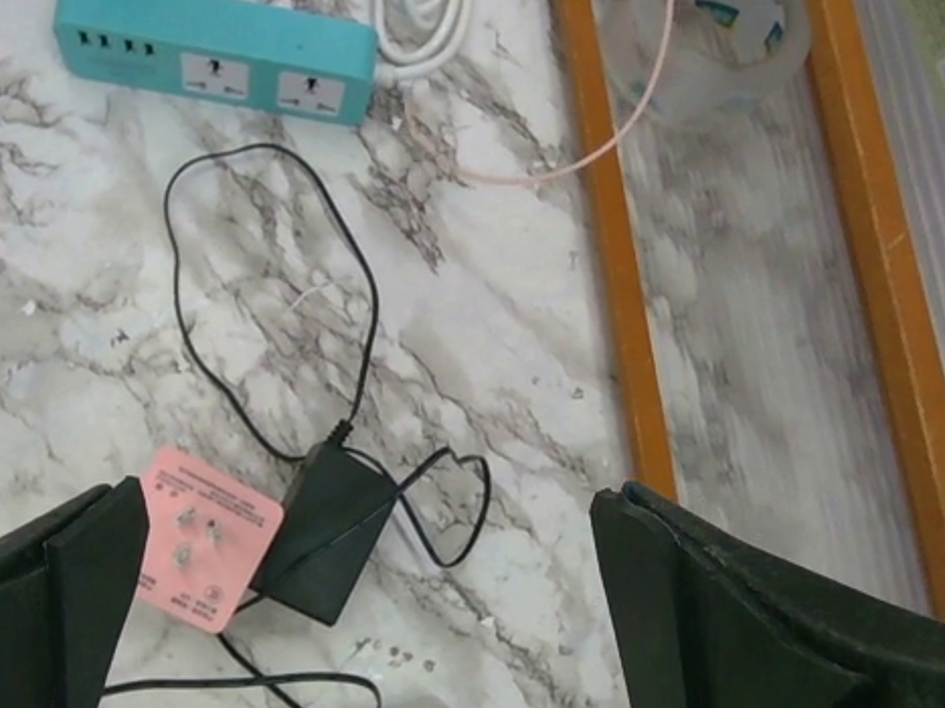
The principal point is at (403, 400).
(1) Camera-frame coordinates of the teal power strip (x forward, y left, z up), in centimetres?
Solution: (38.0, 13.3, 17.8)
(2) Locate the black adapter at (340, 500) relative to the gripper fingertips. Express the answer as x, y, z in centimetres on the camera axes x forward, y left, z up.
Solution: (20.8, 2.2, -2.6)
